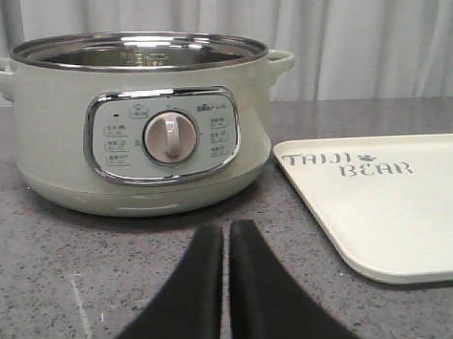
(1) Would the tray at (415, 209) remain out ahead of the end effector after it moves 30 inches forward?
Solution: No.
(2) Sideways adjustment for the tray at (415, 209), in inches?
Solution: My estimate is 6.9 inches right.
(3) How far is the pot at (139, 123) from the end effector fingertips, in inches?
Solution: Distance is 9.4 inches.
